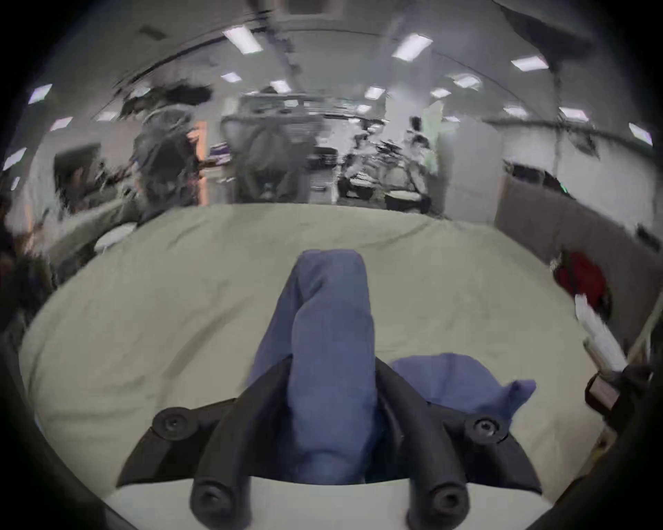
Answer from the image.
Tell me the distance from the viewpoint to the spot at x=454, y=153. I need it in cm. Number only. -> 227.6
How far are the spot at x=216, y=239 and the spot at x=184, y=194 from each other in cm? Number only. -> 106.8
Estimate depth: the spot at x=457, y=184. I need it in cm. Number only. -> 249.8
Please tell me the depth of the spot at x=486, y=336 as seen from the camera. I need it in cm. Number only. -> 26.0
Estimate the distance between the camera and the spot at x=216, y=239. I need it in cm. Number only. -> 52.5
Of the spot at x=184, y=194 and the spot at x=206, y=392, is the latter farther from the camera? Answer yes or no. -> no
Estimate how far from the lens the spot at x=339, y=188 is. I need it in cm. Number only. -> 344.2
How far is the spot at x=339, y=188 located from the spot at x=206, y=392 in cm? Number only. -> 363.7
